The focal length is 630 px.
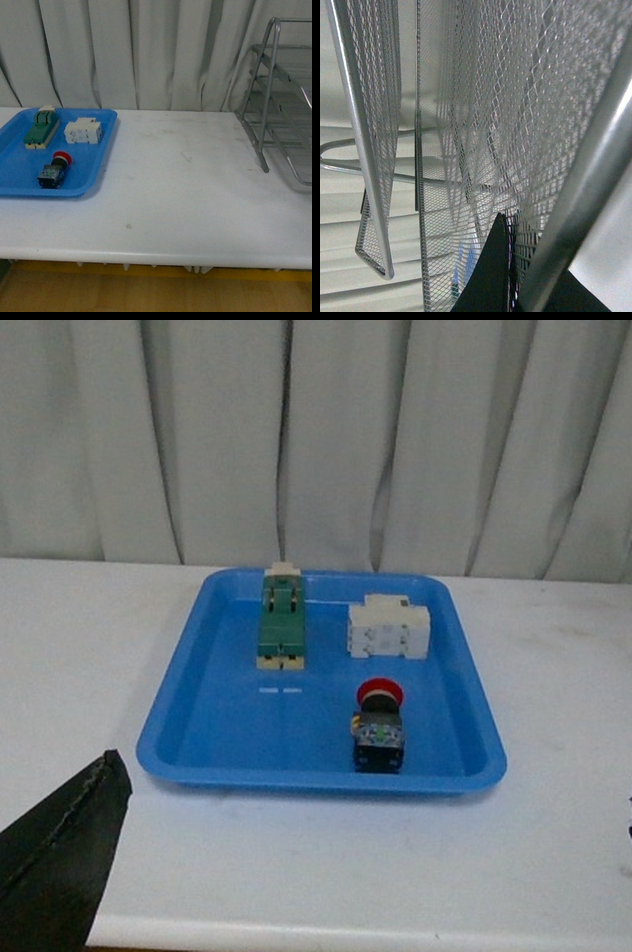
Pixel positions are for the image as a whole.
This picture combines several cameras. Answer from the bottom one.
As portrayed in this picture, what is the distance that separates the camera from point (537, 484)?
0.677 meters

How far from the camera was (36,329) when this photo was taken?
59.9 centimetres

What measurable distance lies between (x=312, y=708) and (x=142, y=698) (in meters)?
0.147

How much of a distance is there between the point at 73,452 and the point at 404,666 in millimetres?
423

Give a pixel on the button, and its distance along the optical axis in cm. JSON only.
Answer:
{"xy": [377, 724], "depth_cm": 47.5}

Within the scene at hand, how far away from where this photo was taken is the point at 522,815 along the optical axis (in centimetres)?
44.4

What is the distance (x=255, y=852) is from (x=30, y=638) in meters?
0.352

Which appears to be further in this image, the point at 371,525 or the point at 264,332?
the point at 371,525

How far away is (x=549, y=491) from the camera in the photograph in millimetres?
682

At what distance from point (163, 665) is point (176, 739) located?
4.87 inches

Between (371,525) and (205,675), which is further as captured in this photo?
(371,525)

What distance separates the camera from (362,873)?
399 millimetres

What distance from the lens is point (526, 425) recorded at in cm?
63.8

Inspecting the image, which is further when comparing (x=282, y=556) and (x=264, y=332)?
(x=282, y=556)

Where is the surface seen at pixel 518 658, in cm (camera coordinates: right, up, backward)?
(20.0, -2.2, -61.8)

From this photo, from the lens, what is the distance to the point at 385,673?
0.588 metres

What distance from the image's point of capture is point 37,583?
71.8 cm

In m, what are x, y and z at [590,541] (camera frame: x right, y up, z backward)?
(0.315, 0.109, -0.714)
